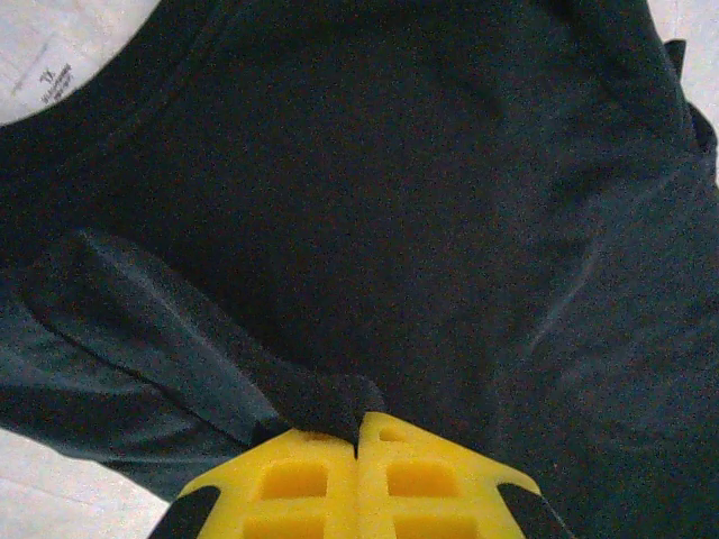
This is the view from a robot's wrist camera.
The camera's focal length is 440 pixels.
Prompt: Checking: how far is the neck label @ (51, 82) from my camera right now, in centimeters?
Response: 17.5 centimeters

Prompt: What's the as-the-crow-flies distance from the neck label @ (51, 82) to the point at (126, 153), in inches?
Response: 1.5 inches

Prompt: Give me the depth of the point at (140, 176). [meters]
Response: 0.192 meters

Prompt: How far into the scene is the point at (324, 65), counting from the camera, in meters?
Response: 0.206 meters

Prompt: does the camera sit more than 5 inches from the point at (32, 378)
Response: Yep

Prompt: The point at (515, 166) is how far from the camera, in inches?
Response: 9.7 inches

